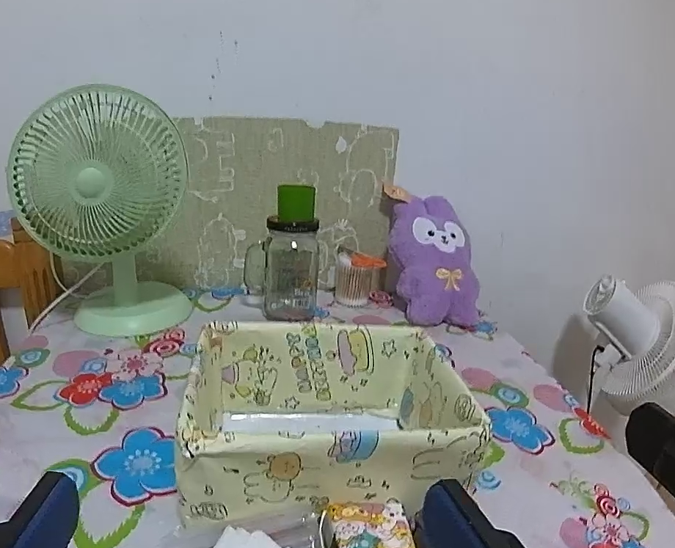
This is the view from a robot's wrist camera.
In terms of distance to the camera, which is greater: pixel (164,131) or pixel (137,420)? Tell me briefly.
Pixel (164,131), I'd say.
depth of pixel (117,163) relative to pixel (524,498), how much more
[inches] Tell me briefly.
By about 4.4 in.
How far into the scene is pixel (134,156), counting from the camera, in inches? Tell me briefly.
I'd say 17.7 in.
Depth check: which is nearer the camera, pixel (293,326) or pixel (554,174)? Tell me briefly.
It looks like pixel (293,326) is nearer.
